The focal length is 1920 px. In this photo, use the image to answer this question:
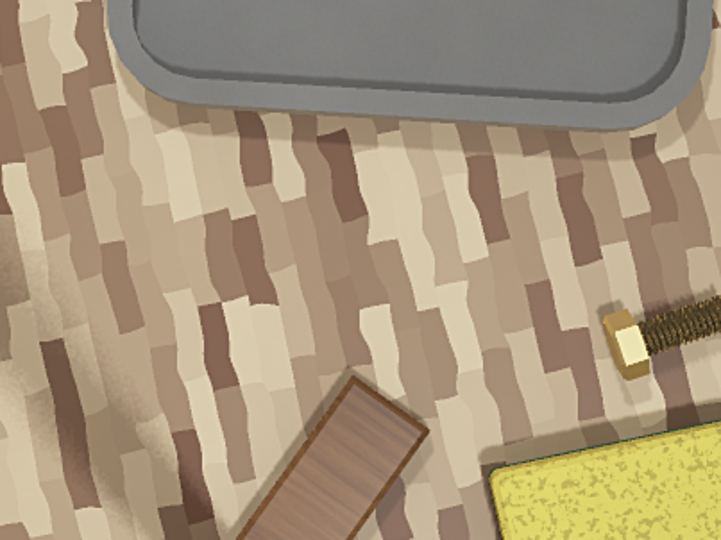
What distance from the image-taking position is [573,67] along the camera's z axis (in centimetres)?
61.8

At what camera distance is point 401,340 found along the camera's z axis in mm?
619

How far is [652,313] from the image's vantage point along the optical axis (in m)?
0.619

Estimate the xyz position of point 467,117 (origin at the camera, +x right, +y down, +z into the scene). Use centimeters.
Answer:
(3.3, -4.8, 60.7)

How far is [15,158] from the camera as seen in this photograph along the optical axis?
0.620 metres

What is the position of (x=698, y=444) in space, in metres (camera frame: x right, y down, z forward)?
(0.102, 0.053, 0.594)

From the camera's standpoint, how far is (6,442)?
0.618m

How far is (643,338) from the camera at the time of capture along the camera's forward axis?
0.604 meters

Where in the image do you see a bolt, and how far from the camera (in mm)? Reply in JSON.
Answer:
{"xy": [661, 333], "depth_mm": 606}

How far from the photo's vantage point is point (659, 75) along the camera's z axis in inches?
24.33

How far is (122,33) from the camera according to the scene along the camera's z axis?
1.993ft
